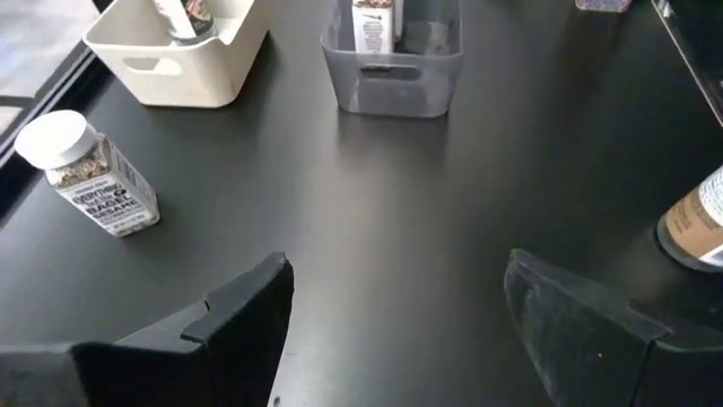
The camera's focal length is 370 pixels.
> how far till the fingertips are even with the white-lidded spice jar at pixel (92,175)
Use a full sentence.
The along-axis distance from the fingertips to the white-lidded spice jar at pixel (92,175) works out to 16.5 centimeters.
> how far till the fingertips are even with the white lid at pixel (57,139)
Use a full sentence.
The along-axis distance from the fingertips to the white lid at pixel (57,139) works out to 15.4 centimeters.
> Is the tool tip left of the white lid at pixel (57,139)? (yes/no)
no
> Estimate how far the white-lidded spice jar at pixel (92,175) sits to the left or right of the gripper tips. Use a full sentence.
Compared with the fingertips, the white-lidded spice jar at pixel (92,175) sits off to the side by 21.5 centimeters to the left.
